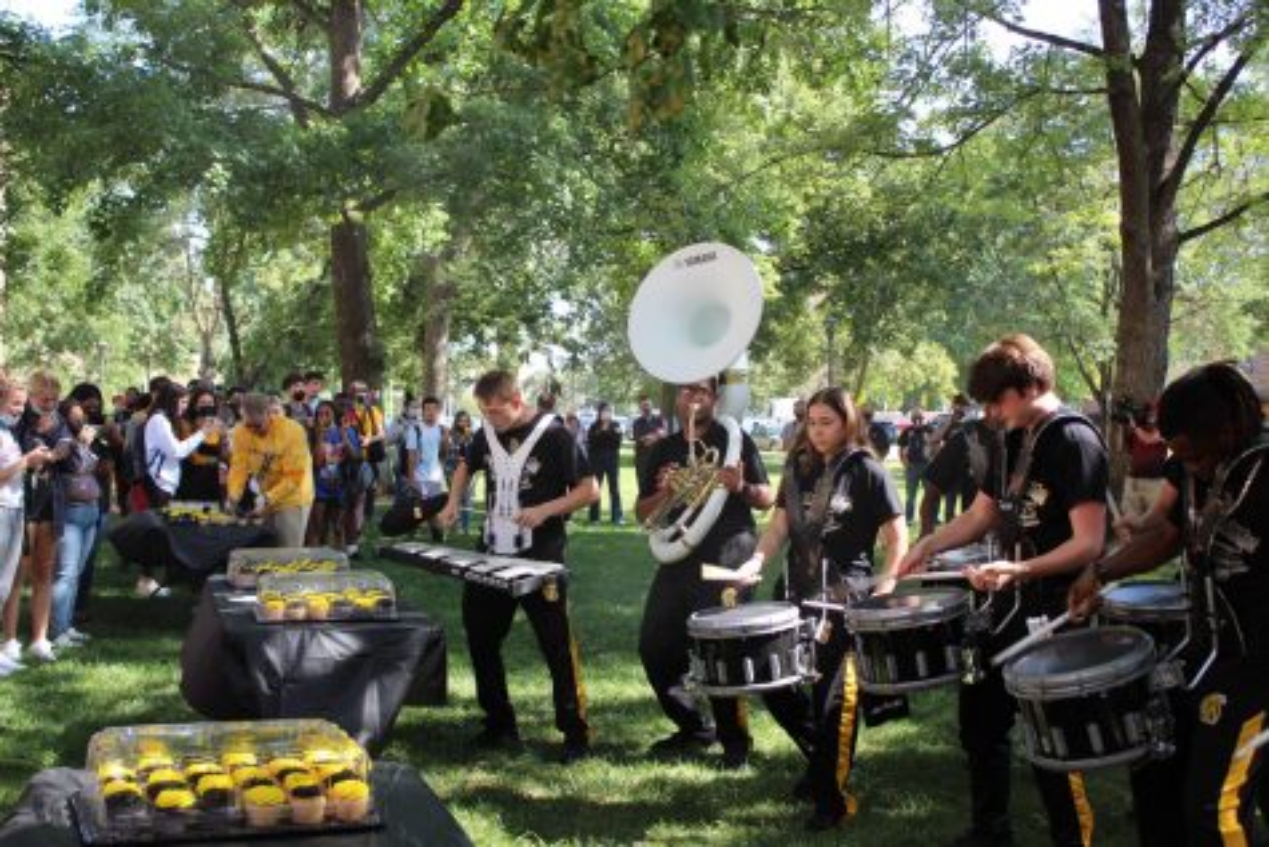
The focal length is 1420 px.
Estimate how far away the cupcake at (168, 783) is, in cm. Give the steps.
Edge pixels: (144, 788), (185, 776)
True span ≈ 8.6 cm
Apparent span = √((185 − 144)² + (788 − 776)²) = 43 px
Depth = focal length × true span / apparent span = 1420 × 8.6 / 43 = 284.0 cm
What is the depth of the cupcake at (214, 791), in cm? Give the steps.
Edge pixels: (195, 789), (234, 789)
True span ≈ 7.7 cm
Apparent span = 234 − 195 = 39 px
Depth = focal length × true span / apparent span = 1420 × 7.7 / 39 = 280.4 cm
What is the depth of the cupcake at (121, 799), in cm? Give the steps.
Edge pixels: (102, 797), (142, 797)
True span ≈ 7.8 cm
Apparent span = 142 − 102 = 40 px
Depth = focal length × true span / apparent span = 1420 × 7.8 / 40 = 276.9 cm
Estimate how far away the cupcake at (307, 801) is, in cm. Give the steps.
Edge pixels: (304, 770), (304, 825)
True span ≈ 11.0 cm
Apparent span = 825 − 770 = 55 px
Depth = focal length × true span / apparent span = 1420 × 11.0 / 55 = 284.0 cm
